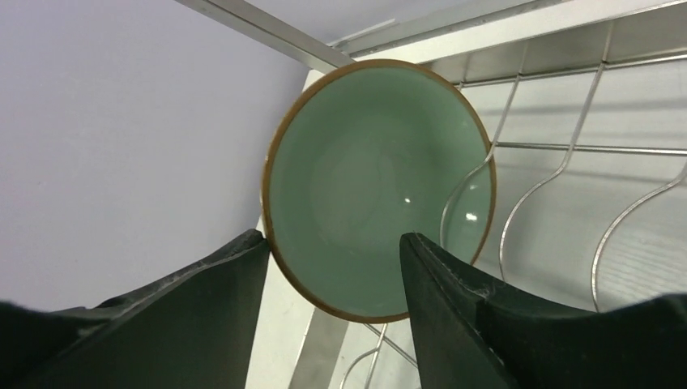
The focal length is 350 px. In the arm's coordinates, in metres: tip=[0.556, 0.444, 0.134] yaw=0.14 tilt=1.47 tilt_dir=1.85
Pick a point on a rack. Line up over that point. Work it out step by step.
Rack: pixel (635, 40)
Where the gripper would land: (494, 282)
Offset right in the picture ≈ 0.111 m
Offset up in the picture ≈ 0.056 m
Picture right, in the arm's axes = (cos(yaw), sin(yaw)) = (cos(0.14), sin(0.14)) = (0.990, 0.140)
Picture up, in the arm's axes = (-sin(yaw), cos(yaw)) = (-0.140, 0.990)
Move = offset right × picture right + offset up × picture up = 0.111 × (0.990, 0.140) + 0.056 × (-0.140, 0.990) = (0.102, 0.071) m
Goal = tip + move = (0.556, 0.444) + (0.102, 0.071) = (0.658, 0.515) m
Distance to move = √(0.102² + 0.071²) = 0.124 m
Lined up before the move (within 0.02 m)? 0.124 ≥ 0.02, so no
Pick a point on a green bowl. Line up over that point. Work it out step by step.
Green bowl: pixel (380, 141)
Where the gripper would land: (494, 282)
Offset right in the picture ≈ 0.011 m, after correcting for the viewing angle (in raw pixels, the point is left of the landing spot)
Offset up in the picture ≈ 0.054 m
Picture right, in the arm's axes = (cos(yaw), sin(yaw)) = (cos(0.14), sin(0.14)) = (0.990, 0.140)
Picture up, in the arm's axes = (-sin(yaw), cos(yaw)) = (-0.140, 0.990)
Move = offset right × picture right + offset up × picture up = 0.011 × (0.990, 0.140) + 0.054 × (-0.140, 0.990) = (0.003, 0.055) m
Goal = tip + move = (0.556, 0.444) + (0.003, 0.055) = (0.559, 0.499) m
Distance to move = √(0.003² + 0.055²) = 0.055 m
Lined up before the move (within 0.02 m)? 0.055 ≥ 0.02, so no
